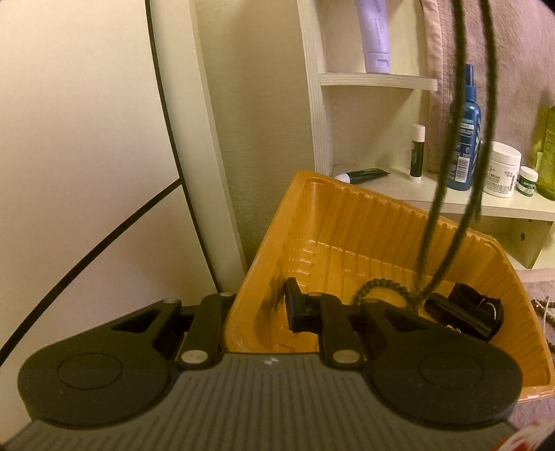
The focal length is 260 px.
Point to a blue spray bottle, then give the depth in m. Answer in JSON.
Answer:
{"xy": [463, 138], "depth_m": 0.224}

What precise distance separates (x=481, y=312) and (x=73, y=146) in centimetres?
42.4

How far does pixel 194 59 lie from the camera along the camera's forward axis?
285 mm

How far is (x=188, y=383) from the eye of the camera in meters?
0.051

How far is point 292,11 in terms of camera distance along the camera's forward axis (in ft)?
0.842

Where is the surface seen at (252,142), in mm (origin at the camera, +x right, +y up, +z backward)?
(-27, 119, -382)

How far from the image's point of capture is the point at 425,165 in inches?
12.06

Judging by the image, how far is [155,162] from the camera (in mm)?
321

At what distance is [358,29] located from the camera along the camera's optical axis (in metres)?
0.246

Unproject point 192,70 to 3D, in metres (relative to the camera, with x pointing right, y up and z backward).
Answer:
(-0.104, 0.201, -0.295)

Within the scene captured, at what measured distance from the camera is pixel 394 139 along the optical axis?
0.311m

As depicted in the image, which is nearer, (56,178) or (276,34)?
(56,178)

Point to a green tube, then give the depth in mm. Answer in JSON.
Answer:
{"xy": [367, 174], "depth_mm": 303}

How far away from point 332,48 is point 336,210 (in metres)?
0.209

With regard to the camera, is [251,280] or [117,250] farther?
[117,250]

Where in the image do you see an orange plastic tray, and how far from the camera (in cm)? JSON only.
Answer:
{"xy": [347, 222], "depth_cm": 26.1}

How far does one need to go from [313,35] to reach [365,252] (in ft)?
0.751

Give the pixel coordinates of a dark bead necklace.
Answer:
[442,188]

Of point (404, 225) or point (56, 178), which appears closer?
point (56, 178)

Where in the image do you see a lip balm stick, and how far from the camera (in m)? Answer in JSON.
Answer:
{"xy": [416, 152], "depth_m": 0.269}

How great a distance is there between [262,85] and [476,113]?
0.931ft

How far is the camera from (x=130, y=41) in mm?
235

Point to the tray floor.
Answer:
[388, 297]
